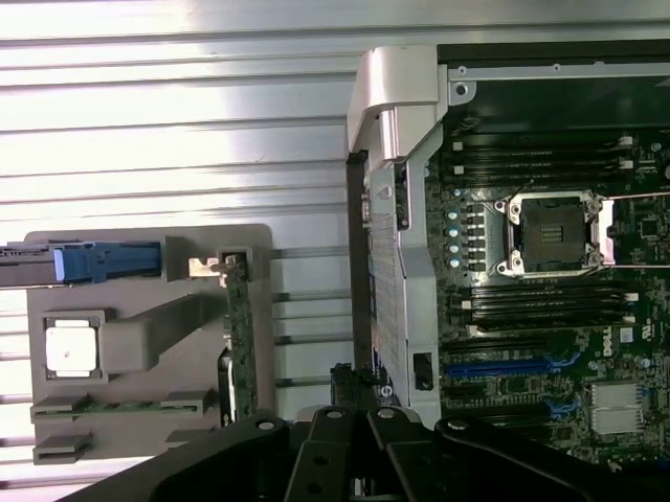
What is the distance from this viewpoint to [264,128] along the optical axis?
1.230 feet

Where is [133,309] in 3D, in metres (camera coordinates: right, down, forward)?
(-0.181, 0.048, 0.370)

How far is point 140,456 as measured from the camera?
37.2cm

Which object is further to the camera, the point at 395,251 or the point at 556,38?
the point at 556,38

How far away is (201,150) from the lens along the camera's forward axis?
0.375 meters

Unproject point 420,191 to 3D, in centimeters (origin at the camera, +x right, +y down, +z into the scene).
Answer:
(4.7, -3.5, 22.7)

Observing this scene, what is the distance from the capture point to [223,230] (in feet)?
1.225

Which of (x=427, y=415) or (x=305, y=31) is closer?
(x=427, y=415)

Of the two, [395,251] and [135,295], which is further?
[135,295]

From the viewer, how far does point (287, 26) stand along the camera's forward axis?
37.2cm

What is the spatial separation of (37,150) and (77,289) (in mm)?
134

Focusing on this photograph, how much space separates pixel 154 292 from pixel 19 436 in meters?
0.187

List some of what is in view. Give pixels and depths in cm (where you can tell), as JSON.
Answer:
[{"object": "gpu", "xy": [240, 335], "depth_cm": 31.2}, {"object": "case wall", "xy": [393, 261]}]

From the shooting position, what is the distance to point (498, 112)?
292 mm

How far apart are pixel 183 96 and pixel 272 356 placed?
250 millimetres

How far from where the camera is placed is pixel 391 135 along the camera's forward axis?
0.217 m

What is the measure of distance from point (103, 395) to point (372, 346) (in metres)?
0.248

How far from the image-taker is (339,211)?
0.379 metres
